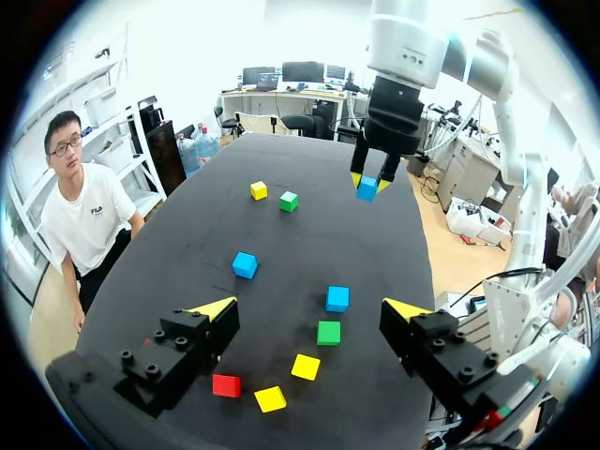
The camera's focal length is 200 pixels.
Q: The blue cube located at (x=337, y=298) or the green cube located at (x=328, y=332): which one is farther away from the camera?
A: The blue cube
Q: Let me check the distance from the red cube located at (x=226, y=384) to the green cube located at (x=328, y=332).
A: Approx. 15.7 cm
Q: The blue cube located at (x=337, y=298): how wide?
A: Approx. 3.6 cm
